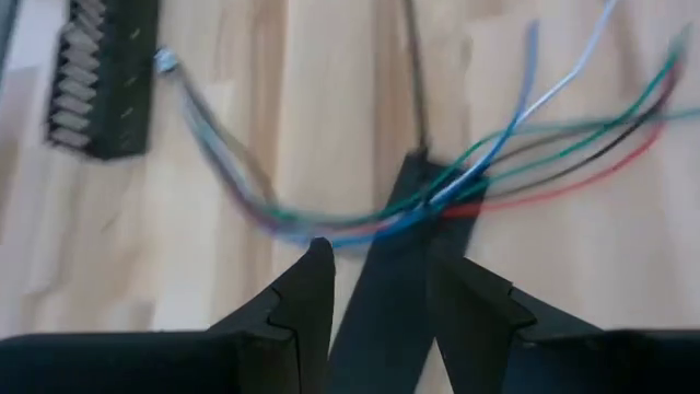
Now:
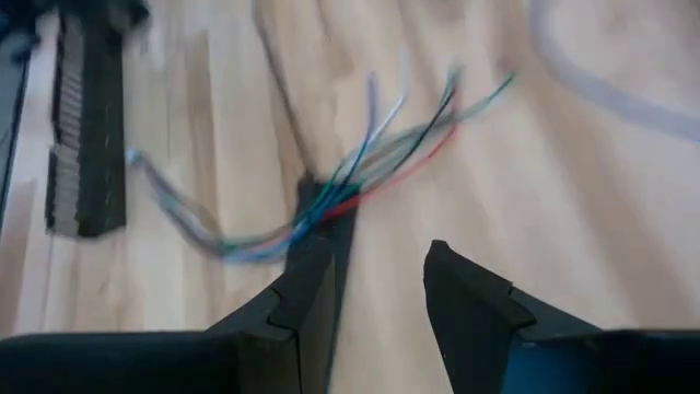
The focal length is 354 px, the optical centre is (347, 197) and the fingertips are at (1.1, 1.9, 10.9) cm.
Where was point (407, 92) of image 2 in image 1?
[587, 59]
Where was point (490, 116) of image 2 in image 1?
out of view
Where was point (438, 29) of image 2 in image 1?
out of view
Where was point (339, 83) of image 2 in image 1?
[477, 25]
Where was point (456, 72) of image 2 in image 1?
[677, 50]
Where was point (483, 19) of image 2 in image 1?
out of view
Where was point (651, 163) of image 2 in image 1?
out of view
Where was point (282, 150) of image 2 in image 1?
[381, 104]
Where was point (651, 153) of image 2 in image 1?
out of view
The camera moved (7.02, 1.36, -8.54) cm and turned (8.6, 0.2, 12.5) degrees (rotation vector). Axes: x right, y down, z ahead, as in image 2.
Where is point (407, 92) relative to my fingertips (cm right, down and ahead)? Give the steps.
In image 1: (587, 59)
Lens distortion: small
With the camera's turn undone = (587, 59) rotated by (-8.6, -0.2, -12.5) degrees = (544, 72)
Shift in x = 544 - 407 = 137 px
Pixels from centre = 544 - 347 = 197 px
Depth = (focal length * move right - pixels from centre * move ahead) / shift = (354 * 7.02 - 197 * (-8.54)) / 137 = (2485.08 - (-1682.38)) / 137 = 4167.46 / 137 = 30.4 cm
Right of the camera = (x - centre x) * depth / focal length = (407 - 347) * 30.4 / 354 = 5.2 cm
Down from the camera = (y - centre y) * depth / focal length = (92 - 197) * 30.4 / 354 = -9.0 cm
From the fingertips = (right, down, depth) - fingertips = (5.2, -9.0, 30.4) - (1.1, 1.9, 10.9) = (4.1, -10.9, 19.5) cm
Would closing now pinch that exact spot? no
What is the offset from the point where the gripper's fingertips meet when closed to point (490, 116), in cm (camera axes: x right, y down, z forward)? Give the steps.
In image 1: out of view, so can't triangulate
Depth ~ 26.6 cm
Right of the camera = (x - centre x) * depth / focal length = (490 - 347) * 26.6 / 354 = 10.7 cm
Down from the camera = (y - centre y) * depth / focal length = (116 - 197) * 26.6 / 354 = -6.1 cm
From the fingertips = (right, down, depth) - fingertips = (10.7, -6.1, 26.6) - (1.1, 1.9, 10.9) = (9.6, -8.0, 15.7) cm
Would closing now pinch that exact spot? no
